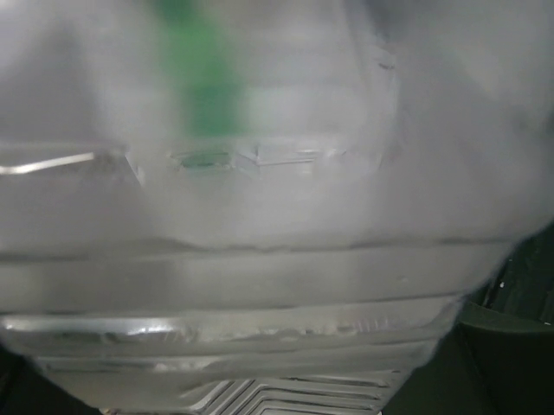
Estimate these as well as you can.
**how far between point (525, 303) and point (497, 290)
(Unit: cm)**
2.7

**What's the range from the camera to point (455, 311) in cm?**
33.1

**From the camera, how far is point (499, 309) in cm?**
31.7

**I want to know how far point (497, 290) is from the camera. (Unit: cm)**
32.1

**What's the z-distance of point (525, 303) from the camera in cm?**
31.7

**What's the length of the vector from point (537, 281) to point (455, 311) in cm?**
8.1

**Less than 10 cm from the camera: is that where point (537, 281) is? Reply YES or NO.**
NO

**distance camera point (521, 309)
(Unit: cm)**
31.6

